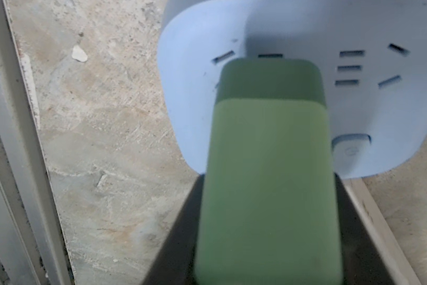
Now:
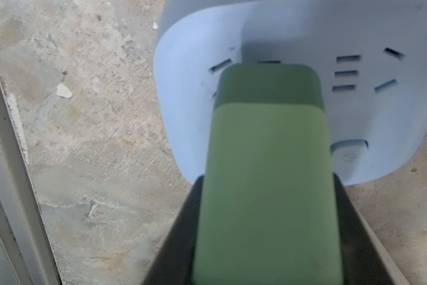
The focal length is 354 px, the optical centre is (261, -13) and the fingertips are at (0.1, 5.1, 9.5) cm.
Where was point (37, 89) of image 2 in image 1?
[52, 51]
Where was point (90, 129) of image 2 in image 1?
[104, 96]
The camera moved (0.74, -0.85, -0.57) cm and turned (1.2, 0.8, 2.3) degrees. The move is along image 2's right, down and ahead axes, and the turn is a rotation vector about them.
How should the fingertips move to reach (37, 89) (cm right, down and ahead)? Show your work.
Match in image 1: (52, 51)
Lens distortion: small, but non-square pixels can throw off triangulation
Depth by eye ≈ 13.6 cm
Right of the camera ≈ -8.6 cm
Down from the camera ≈ 3.6 cm
From the fingertips = (right, down, depth) − fingertips = (-8.6, 3.6, 13.6) − (0.1, 5.1, 9.5) = (-8.7, -1.5, 4.1) cm
Between the fingers? no
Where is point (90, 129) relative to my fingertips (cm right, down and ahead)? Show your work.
Match in image 1: (104, 96)
Lens distortion: small, but non-square pixels can throw off triangulation
Depth by eye ≈ 15.0 cm
Right of the camera ≈ -7.2 cm
Down from the camera ≈ 5.6 cm
From the fingertips = (right, down, depth) − fingertips = (-7.2, 5.6, 15.0) − (0.1, 5.1, 9.5) = (-7.3, 0.5, 5.5) cm
Between the fingers? no
